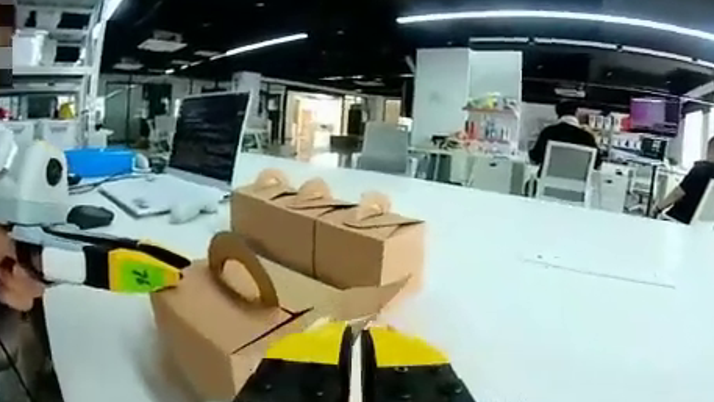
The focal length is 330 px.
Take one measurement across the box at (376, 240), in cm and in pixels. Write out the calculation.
Actual size: about 12.6 cm
Edges: (316, 237), (424, 244)
Size in pixels = sqrt((424 - 316)^2 + (244 - 237)^2) = 108 px
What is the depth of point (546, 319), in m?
0.299
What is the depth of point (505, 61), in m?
3.741
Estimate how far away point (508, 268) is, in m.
0.446
